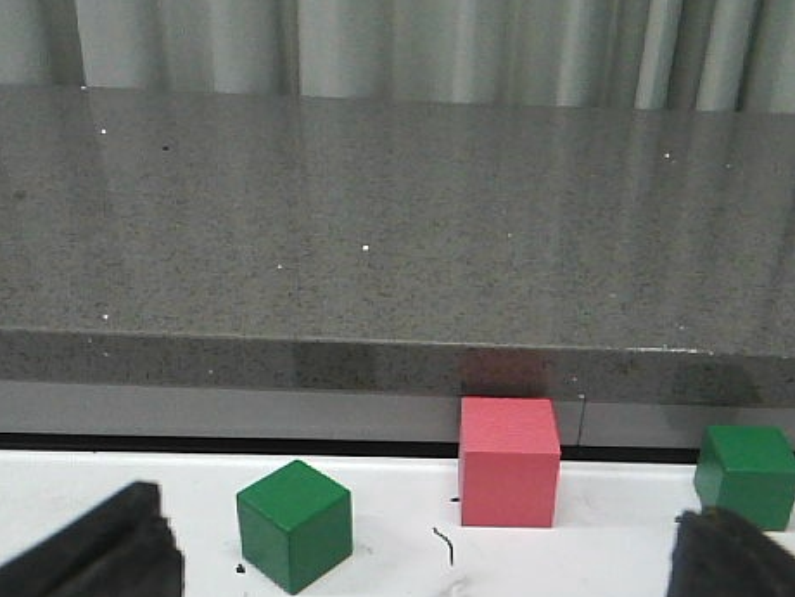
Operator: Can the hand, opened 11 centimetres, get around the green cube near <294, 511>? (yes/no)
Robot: Yes
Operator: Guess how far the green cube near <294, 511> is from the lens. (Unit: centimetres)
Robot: Close to 47.3 centimetres.
